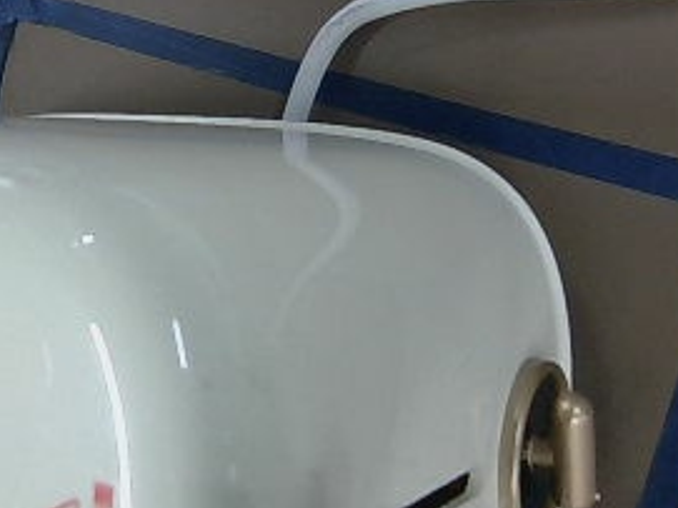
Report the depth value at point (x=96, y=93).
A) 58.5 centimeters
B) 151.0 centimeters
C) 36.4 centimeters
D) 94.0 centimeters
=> C
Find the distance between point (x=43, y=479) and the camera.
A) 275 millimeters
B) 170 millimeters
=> B
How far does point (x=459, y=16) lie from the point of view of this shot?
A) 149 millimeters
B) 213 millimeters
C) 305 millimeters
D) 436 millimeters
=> C
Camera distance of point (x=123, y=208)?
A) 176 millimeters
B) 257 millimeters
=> A
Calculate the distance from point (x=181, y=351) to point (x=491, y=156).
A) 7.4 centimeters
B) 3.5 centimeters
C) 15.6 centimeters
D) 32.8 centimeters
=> C
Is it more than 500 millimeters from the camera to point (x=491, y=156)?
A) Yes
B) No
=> B
